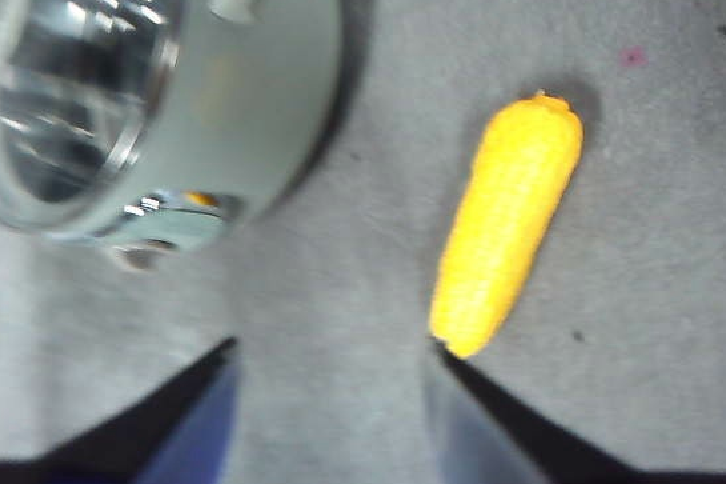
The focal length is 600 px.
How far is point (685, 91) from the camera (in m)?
0.267
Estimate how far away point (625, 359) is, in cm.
28.0
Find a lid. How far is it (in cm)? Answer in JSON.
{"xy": [81, 80], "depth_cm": 39.9}
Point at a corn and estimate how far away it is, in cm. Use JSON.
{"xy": [529, 151], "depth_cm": 27.5}
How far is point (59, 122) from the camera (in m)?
0.395
